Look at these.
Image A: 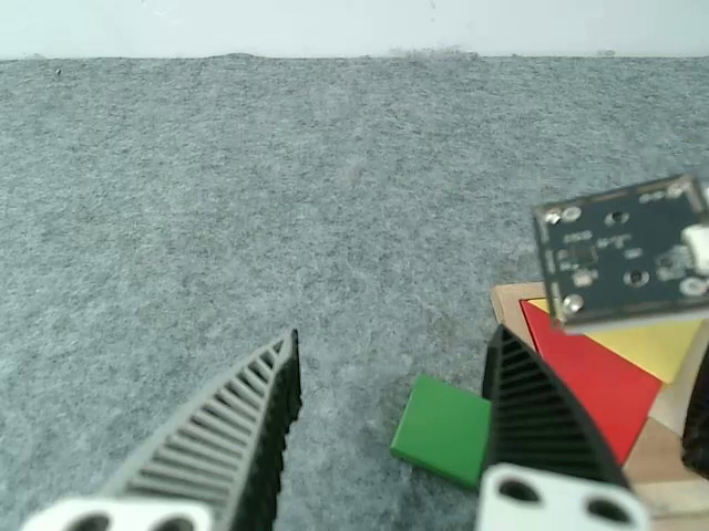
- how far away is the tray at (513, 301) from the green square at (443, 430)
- 2.7 in
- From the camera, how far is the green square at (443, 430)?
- 7.3 in
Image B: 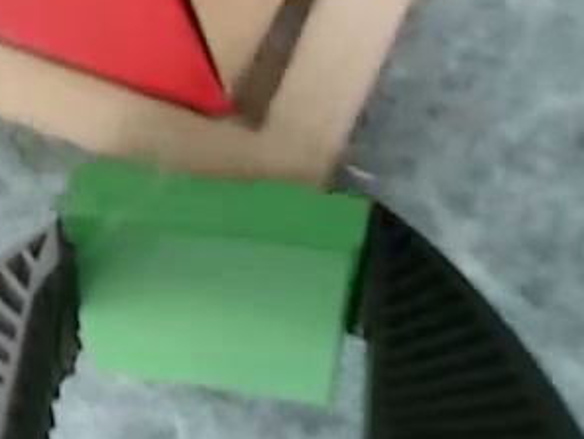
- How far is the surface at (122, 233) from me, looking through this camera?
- 4.2 in
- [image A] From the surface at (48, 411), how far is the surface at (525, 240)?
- 8.7 in
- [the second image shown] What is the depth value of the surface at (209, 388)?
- 5.3 in
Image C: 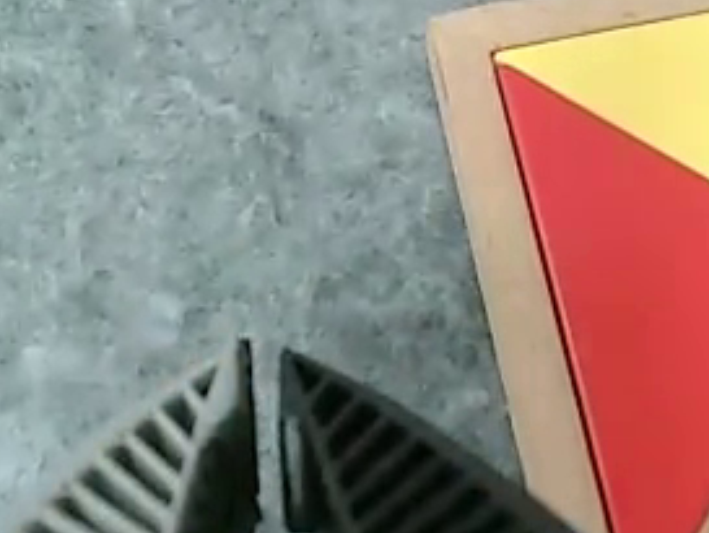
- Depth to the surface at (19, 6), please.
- 8.0 in
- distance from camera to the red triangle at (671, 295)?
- 7.2 in
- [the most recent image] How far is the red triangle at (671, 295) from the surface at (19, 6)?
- 4.7 in
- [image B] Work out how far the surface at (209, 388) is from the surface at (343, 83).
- 2.0 in
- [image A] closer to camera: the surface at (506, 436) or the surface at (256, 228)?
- the surface at (506, 436)
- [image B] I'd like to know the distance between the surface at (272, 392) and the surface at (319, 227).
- 1.1 in
